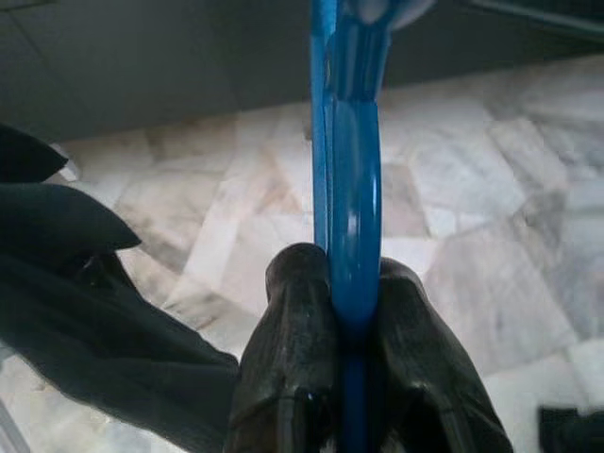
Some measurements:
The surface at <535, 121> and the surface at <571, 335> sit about 0.644 m from each other.
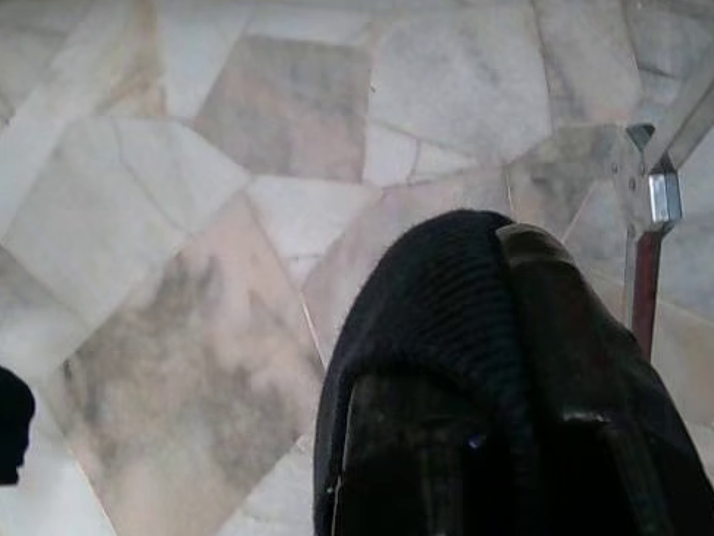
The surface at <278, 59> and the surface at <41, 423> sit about 0.636 m from each other.
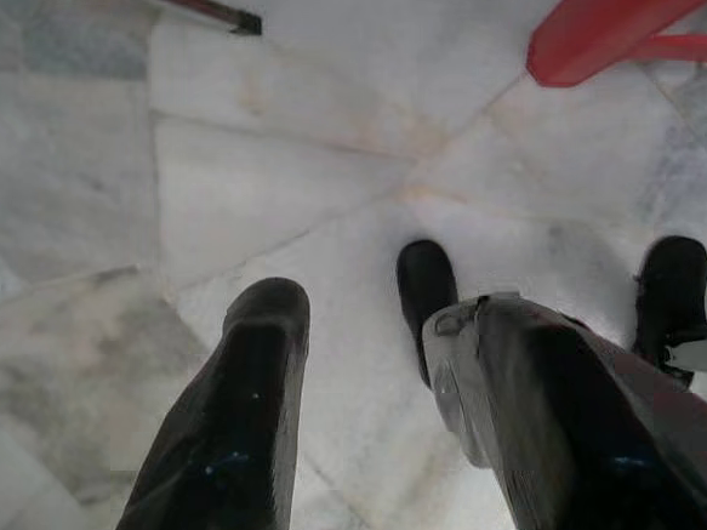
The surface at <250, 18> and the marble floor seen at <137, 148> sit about 0.221 m from each other.
